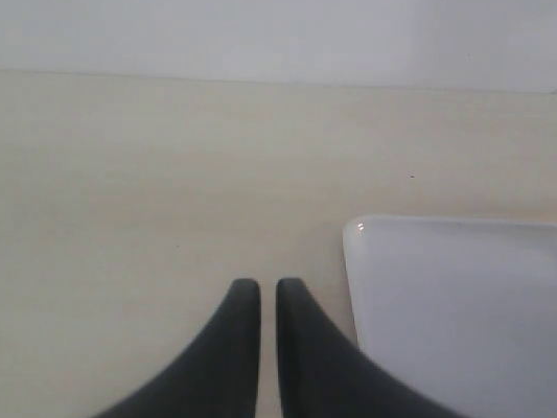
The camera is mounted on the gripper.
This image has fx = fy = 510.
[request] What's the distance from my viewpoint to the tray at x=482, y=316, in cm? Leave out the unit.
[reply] 35.8
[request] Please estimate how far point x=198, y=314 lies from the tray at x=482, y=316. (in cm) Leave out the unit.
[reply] 19.3
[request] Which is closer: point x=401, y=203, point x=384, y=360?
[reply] point x=384, y=360
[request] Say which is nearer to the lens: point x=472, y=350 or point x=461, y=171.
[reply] point x=472, y=350
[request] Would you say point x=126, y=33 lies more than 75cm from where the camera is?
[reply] no
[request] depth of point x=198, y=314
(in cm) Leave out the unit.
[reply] 34.7
